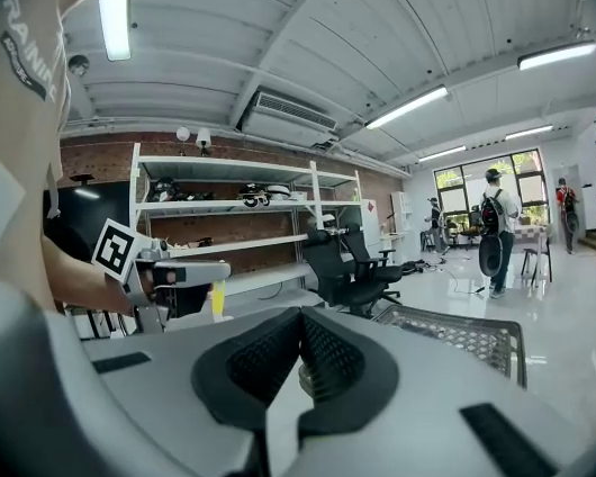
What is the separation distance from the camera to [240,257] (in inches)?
88.45

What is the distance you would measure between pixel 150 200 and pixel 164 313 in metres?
1.66

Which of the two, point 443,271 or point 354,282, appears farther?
point 443,271

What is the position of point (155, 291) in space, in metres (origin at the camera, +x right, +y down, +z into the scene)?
(-0.191, 0.075, 0.189)

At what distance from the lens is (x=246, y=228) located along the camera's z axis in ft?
7.51

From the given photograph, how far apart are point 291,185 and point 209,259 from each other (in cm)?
161.6

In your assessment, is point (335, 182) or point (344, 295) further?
point (335, 182)

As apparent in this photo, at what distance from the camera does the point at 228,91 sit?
1.60m

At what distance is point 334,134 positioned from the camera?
289.6cm

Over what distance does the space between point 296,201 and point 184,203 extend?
1183 mm

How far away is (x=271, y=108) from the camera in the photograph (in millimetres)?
1706

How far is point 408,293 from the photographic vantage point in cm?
218.4

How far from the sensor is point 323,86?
166.9 centimetres

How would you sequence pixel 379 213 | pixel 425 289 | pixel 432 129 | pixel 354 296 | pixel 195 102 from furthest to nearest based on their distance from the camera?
pixel 379 213, pixel 432 129, pixel 425 289, pixel 195 102, pixel 354 296

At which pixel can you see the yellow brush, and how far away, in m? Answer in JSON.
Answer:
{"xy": [217, 297], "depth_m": 0.233}

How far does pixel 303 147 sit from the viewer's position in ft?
8.81

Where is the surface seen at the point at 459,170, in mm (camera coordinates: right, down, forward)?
(4871, -1965, 3637)

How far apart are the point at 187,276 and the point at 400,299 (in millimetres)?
2544
